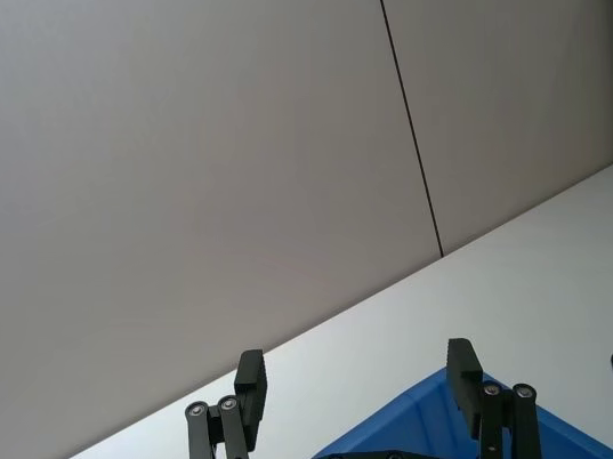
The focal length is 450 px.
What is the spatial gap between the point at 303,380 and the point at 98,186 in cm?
29.2

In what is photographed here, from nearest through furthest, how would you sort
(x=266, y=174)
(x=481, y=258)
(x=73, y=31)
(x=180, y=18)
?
(x=73, y=31)
(x=180, y=18)
(x=266, y=174)
(x=481, y=258)

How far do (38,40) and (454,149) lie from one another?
1.662ft

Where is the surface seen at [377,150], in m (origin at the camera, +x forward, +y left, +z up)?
(0.577, -0.092, 0.103)

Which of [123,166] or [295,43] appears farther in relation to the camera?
[295,43]

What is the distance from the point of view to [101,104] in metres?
0.447

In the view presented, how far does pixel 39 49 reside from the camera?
1.372 feet

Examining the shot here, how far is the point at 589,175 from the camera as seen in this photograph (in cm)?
74.5

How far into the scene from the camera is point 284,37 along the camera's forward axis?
502mm

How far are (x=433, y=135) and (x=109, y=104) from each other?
1.319 ft

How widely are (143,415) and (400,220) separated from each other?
0.392 meters

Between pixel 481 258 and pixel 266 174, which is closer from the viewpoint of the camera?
pixel 266 174

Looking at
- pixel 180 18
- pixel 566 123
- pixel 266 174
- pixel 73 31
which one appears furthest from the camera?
pixel 566 123

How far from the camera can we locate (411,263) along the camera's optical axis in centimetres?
63.6

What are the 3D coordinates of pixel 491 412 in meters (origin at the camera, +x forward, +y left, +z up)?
(0.151, -0.063, -0.062)

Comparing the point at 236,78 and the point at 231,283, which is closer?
the point at 236,78

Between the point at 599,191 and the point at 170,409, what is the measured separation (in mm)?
689

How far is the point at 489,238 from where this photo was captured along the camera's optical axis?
2.138 ft

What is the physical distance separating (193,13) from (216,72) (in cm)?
6.3

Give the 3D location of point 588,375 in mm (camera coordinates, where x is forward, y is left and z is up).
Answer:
(384, -247, -128)

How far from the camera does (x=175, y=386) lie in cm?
53.2

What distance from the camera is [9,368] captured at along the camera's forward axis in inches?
18.06

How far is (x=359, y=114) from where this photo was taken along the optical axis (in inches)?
21.92
